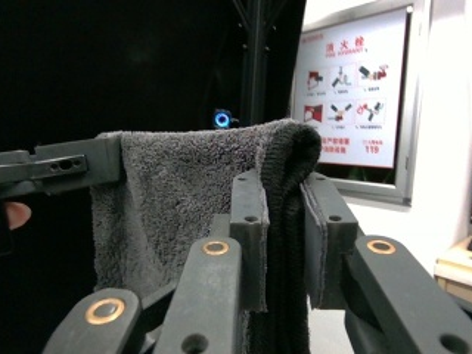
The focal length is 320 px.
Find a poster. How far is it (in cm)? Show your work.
Pixel: (348, 61)
Opposite edges: (342, 164), (352, 20)
Apparent size = √((352 − 342)² + (164 − 20)²) = 144 px
Actual size ≈ 59.1 cm
Depth = focal length × actual size / apparent size = 320 × 59.1 / 144 = 131.3 cm
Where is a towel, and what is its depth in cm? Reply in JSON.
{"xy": [154, 210], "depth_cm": 16.8}
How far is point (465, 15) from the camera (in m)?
1.164
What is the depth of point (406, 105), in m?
1.185
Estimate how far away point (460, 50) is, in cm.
116.8
